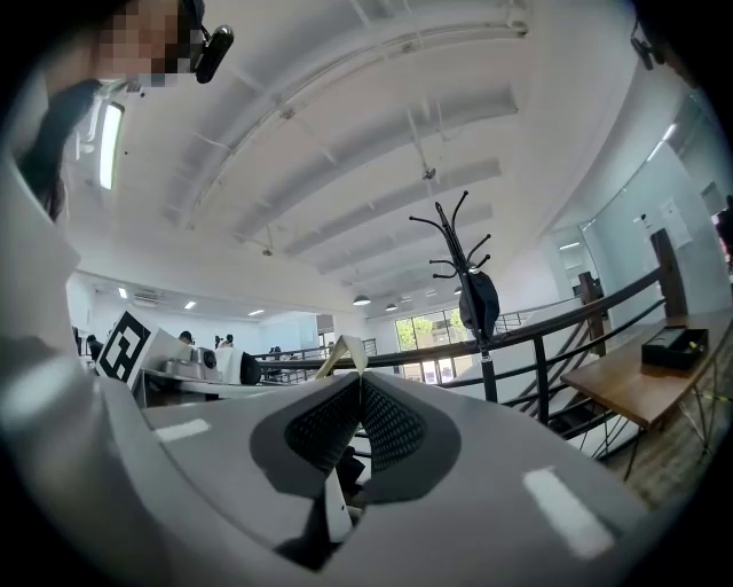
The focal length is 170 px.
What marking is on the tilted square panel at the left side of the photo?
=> It has a blocky black-and-white pattern, like a fiducial marker.
Give the depth of the spot located at (x=478, y=304) relative to the camera. [meters]
=> 0.63
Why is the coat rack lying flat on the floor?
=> It isn't lying flat; the coat rack is standing upright by the railing.
Report the depth value at pixel (x=308, y=401). [meters]
=> 0.07
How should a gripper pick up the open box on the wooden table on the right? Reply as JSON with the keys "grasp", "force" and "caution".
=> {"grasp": "pinch one of the side walls, or grip across two opposite sides if the jaws open wide enough", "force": "gentle, so the walls don't bend", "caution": "keep it level so nothing inside falls out"}
